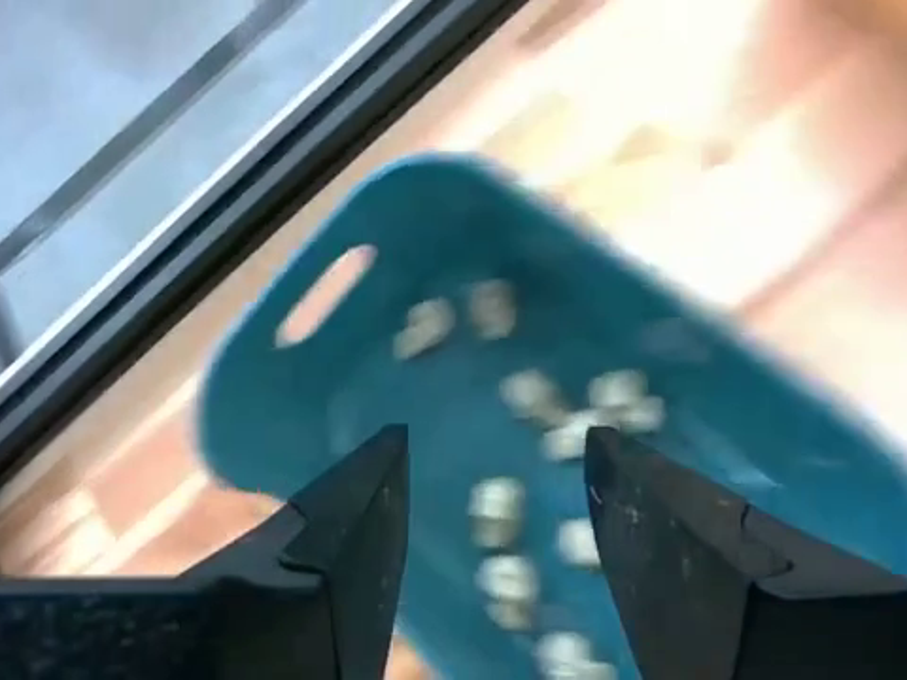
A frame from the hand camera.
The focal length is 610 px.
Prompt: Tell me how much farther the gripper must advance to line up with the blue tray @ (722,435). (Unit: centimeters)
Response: 5.2

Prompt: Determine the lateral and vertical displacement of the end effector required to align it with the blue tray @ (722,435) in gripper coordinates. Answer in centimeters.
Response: right 6.6 / down 2.5

